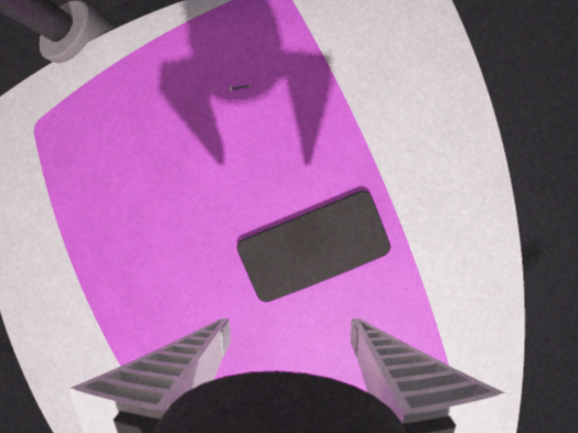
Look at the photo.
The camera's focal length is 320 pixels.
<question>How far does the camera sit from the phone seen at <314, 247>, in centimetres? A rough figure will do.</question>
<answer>31</answer>
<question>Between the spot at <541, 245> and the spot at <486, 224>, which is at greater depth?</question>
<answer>spot at <541, 245></answer>
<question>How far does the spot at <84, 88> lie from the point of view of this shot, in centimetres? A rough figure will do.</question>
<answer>32</answer>
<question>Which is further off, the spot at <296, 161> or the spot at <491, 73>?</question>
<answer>spot at <491, 73></answer>
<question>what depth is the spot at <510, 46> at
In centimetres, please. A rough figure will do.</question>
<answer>95</answer>
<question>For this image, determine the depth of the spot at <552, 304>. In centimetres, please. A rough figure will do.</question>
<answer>100</answer>
